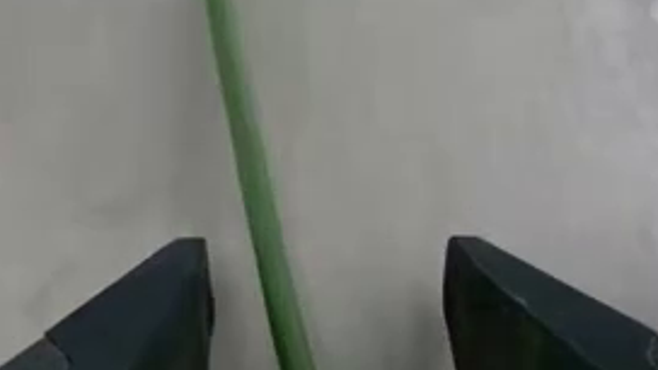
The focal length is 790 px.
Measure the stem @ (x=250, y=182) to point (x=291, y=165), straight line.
0.007 m
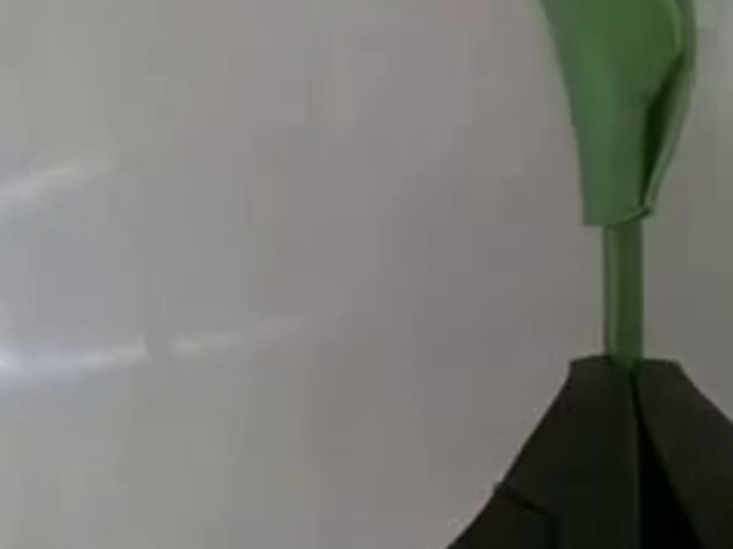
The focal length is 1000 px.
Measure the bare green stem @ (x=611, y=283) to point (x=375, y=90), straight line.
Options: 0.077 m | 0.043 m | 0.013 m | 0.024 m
0.043 m
